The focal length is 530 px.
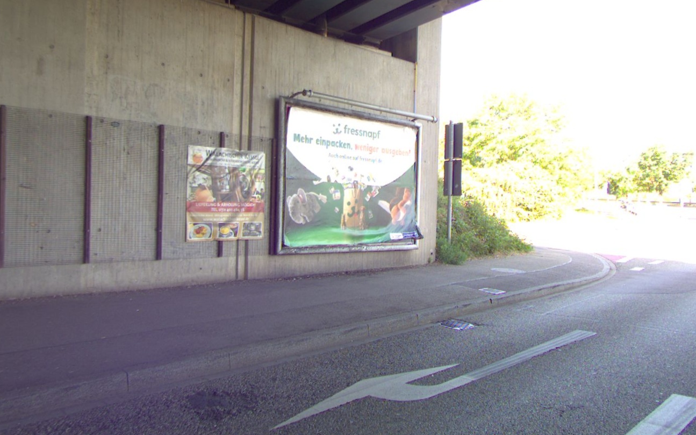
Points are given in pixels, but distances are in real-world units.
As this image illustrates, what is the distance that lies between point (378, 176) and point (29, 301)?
6761 mm

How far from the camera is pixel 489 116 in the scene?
201 feet

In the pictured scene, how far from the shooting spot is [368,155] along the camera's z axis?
432 inches

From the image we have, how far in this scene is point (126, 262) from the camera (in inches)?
305

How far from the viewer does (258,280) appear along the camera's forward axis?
9014 mm

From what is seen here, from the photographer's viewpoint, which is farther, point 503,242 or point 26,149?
point 503,242

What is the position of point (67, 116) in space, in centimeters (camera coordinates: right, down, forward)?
(-386, -134, 714)

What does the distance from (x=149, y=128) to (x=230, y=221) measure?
1934mm

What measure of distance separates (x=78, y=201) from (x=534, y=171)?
48.0m

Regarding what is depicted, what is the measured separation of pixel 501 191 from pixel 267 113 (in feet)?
141

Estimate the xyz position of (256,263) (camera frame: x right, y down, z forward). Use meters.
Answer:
(-1.60, 0.77, 9.30)

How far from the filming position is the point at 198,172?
8492 mm

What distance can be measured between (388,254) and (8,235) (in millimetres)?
7191

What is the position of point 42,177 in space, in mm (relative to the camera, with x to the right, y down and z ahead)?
(-4085, -514, 6956)

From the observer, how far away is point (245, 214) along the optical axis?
9.08 metres

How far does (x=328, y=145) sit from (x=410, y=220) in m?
2.73

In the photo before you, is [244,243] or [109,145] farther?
[244,243]

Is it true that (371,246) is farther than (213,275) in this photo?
Yes

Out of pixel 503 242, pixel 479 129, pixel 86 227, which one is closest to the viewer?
pixel 86 227

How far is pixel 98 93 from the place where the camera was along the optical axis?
741 cm

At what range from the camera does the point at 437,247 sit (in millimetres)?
12749

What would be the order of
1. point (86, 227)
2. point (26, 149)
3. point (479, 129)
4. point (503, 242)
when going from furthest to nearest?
point (479, 129) > point (503, 242) > point (86, 227) > point (26, 149)

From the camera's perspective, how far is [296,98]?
9588 mm
